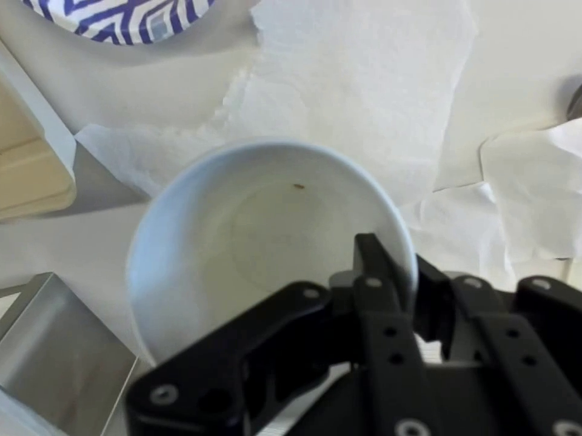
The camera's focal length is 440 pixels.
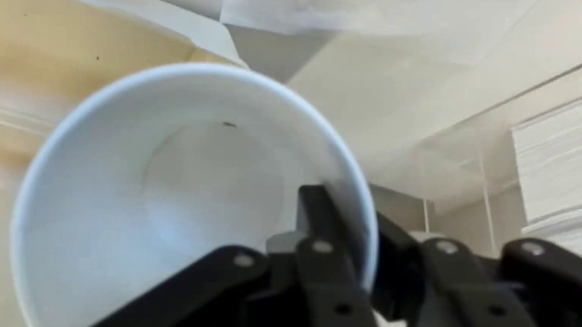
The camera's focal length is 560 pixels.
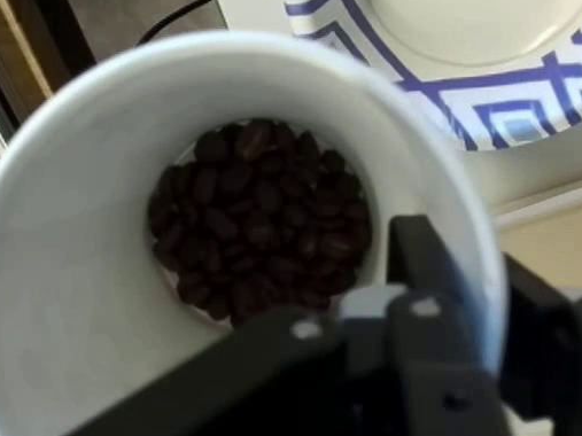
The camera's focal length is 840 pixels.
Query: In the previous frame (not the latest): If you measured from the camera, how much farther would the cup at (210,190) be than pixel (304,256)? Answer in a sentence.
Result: Taking pixel (304,256) as the reference, the cup at (210,190) is farther away by 7.4cm.
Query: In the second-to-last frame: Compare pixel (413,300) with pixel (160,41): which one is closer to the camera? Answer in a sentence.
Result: Checking pixel (413,300) against pixel (160,41), the one with less depth is pixel (413,300).
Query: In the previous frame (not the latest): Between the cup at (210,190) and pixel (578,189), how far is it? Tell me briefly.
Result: Straight-line distance, pixel (578,189) to the cup at (210,190): 33.6cm.
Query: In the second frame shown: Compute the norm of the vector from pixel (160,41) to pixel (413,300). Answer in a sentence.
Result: As the crow flies, pixel (160,41) to pixel (413,300) is 31.8cm.
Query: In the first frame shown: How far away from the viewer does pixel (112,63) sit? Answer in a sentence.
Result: Pixel (112,63) appears at a camera distance of 30.3cm.
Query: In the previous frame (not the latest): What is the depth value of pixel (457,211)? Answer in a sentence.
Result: Seen from the camera, pixel (457,211) lies at a depth of 59.4cm.
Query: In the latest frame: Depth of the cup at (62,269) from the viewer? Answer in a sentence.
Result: Looking through the camera, the cup at (62,269) is about 17.8cm away.
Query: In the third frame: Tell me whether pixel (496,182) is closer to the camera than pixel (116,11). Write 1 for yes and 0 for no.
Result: 1
